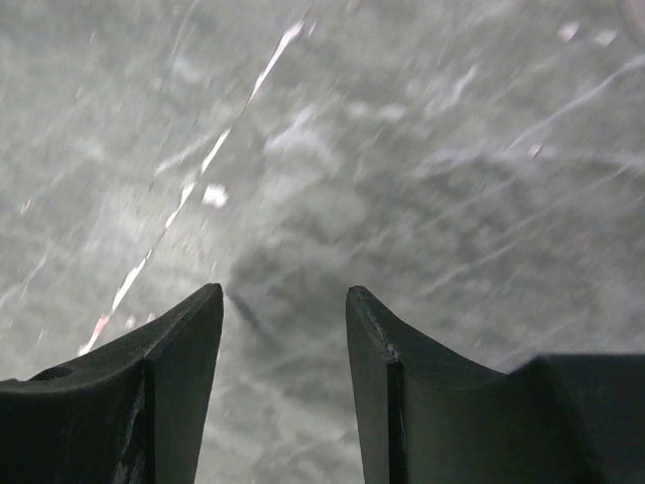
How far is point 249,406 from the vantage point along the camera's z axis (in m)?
0.17

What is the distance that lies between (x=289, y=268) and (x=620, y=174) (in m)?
0.11

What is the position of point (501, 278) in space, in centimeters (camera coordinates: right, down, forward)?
(5.9, 1.2, 14.8)

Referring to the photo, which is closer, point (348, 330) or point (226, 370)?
point (348, 330)

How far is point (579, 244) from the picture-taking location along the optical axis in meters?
0.14

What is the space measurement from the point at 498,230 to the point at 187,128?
0.358ft

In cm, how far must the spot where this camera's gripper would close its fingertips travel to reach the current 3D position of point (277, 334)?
1.9

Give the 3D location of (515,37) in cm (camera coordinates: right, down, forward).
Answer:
(5.8, -6.2, 13.4)

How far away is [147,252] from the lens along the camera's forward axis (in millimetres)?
158

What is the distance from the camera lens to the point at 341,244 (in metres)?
0.15

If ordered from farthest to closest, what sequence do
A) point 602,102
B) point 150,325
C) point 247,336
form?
point 247,336 → point 602,102 → point 150,325

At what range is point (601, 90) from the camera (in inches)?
5.29

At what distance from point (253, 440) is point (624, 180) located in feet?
0.51

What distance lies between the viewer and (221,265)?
0.16m

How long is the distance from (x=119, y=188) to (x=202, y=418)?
87 mm

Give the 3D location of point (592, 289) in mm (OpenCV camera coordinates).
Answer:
(87, 16, 146)

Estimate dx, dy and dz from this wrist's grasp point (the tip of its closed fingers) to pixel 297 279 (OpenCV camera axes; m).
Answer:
(0.004, -0.005, 0.005)

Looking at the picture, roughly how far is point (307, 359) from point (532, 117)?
0.11 meters

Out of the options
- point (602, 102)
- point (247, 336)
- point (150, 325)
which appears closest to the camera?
point (150, 325)

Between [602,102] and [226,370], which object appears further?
[226,370]

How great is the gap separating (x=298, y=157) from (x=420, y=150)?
0.130ft

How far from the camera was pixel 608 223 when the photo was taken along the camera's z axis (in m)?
0.14

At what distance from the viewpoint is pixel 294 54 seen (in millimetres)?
140

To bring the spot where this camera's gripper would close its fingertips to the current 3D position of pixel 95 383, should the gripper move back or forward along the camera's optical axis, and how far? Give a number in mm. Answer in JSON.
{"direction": "back", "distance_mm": 85}

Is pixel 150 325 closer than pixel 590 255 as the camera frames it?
Yes

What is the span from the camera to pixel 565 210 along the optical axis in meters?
0.14

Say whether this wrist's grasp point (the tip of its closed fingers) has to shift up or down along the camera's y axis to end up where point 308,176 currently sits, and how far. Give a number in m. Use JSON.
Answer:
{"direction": "up", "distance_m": 0.040}
